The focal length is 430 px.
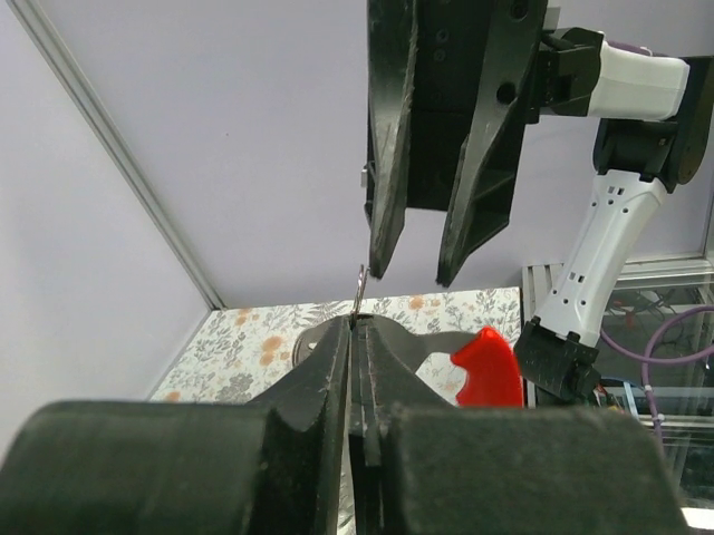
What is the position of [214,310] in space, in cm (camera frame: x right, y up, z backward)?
(-36.3, -9.2, -108.5)

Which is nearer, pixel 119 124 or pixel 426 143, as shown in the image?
pixel 426 143

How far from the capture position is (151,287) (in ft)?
3.06

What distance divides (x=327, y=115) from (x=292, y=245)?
29.9 cm

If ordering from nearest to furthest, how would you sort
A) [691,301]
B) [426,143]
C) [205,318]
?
[426,143] < [691,301] < [205,318]

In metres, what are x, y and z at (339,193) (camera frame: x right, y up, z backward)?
(-0.038, 0.153, -0.828)

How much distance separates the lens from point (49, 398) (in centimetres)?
70.0

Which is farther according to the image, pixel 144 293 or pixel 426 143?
pixel 144 293

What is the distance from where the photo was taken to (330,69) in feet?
2.27

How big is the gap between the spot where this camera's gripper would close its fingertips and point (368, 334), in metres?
0.03

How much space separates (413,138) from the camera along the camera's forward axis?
0.694ft

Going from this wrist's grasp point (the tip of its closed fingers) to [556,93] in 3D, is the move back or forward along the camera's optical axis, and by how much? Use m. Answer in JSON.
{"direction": "forward", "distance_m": 0.132}

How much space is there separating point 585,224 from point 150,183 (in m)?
0.83

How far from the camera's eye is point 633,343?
63.0cm

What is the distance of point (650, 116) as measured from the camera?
409 millimetres

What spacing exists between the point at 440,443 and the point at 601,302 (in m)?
0.52

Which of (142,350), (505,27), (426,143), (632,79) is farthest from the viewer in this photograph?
(142,350)

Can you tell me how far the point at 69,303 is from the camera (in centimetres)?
76.4

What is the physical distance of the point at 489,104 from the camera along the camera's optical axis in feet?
0.55

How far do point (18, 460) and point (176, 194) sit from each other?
3.210 feet

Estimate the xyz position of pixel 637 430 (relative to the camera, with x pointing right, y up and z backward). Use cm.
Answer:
(2.2, -1.2, -3.4)

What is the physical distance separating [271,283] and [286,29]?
540mm

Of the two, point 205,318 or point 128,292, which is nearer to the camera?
point 128,292

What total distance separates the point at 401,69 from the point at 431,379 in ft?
1.88

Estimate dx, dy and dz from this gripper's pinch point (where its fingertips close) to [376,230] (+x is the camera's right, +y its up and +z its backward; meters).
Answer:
(0.010, 0.035, -0.015)

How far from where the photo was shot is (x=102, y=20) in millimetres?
723

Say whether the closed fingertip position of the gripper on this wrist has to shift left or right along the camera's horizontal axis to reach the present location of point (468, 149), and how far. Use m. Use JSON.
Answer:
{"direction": "right", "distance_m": 0.045}
